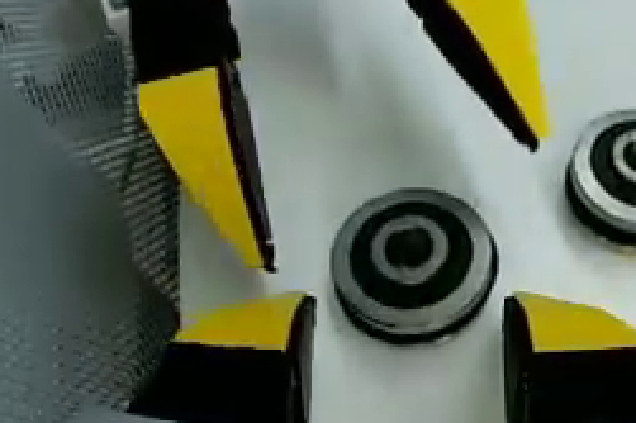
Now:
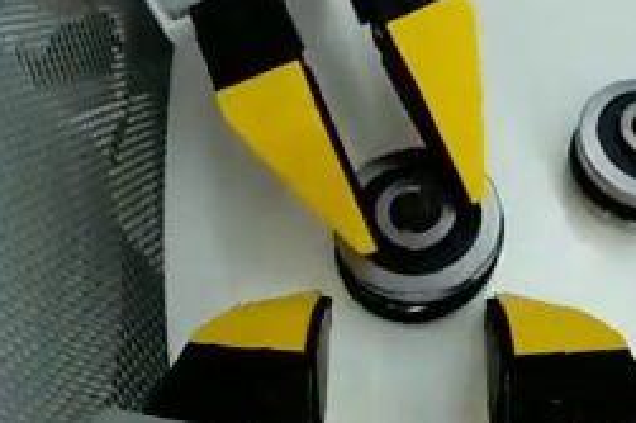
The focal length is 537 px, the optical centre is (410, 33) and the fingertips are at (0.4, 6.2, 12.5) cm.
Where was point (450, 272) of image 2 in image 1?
[443, 305]
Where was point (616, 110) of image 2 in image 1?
[608, 140]
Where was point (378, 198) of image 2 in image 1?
[375, 236]
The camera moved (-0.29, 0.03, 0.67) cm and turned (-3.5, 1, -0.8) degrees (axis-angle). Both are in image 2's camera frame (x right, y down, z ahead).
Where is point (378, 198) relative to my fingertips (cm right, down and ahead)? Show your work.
Same point in image 1: (375, 236)
Lens distortion: too large to triangulate
Depth by eye ≈ 13.1 cm
Right of the camera ≈ -0.8 cm
Down from the camera ≈ 4.2 cm
From the fingertips = (right, down, depth) − fingertips = (-0.8, 4.2, 13.1) − (0.4, 6.2, 12.5) = (-1.2, -2.0, 0.6) cm
Is that point where the fingertips would close? no
